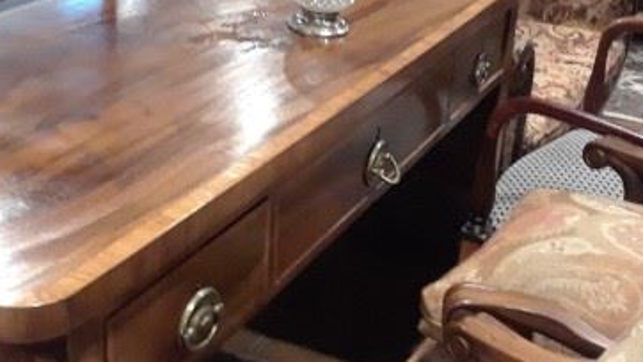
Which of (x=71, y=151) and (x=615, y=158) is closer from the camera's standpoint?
(x=71, y=151)

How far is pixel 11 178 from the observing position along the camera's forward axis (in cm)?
102

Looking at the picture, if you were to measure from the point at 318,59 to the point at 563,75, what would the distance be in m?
1.34

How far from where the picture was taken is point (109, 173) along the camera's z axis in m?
1.05

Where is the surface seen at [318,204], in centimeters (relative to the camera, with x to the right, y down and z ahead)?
(0, 3, 127)

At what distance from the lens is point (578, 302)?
1.41 m

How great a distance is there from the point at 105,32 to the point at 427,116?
1.49 feet

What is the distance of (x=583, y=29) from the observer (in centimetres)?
289

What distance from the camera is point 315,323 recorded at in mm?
2276

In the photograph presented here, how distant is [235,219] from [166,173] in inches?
3.2

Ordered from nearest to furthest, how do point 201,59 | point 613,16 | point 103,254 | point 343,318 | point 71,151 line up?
point 103,254 → point 71,151 → point 201,59 → point 343,318 → point 613,16

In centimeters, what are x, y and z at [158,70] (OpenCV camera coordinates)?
(-19, -13, 133)

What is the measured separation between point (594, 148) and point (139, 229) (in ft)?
3.03

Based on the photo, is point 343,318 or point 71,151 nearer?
point 71,151

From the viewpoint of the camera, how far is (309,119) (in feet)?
3.93

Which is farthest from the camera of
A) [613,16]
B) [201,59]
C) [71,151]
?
[613,16]

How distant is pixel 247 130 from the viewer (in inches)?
45.8

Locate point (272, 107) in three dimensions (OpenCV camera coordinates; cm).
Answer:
(-5, -8, 123)

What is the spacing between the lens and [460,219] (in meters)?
2.14

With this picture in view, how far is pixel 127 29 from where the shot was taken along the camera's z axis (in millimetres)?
1470

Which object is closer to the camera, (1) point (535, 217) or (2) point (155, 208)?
(2) point (155, 208)

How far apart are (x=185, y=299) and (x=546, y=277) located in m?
0.60

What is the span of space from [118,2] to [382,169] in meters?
0.47
